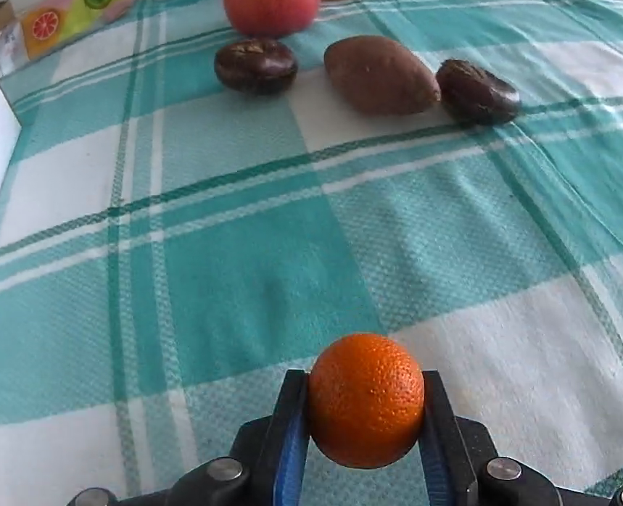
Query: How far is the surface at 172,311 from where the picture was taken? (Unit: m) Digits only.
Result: 0.165
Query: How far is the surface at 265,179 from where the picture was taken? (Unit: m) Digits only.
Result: 0.202
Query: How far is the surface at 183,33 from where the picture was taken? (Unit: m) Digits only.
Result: 0.315
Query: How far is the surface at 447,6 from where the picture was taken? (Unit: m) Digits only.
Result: 0.306
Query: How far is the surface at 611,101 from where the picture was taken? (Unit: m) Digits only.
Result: 0.220
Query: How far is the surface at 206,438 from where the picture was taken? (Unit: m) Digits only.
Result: 0.135
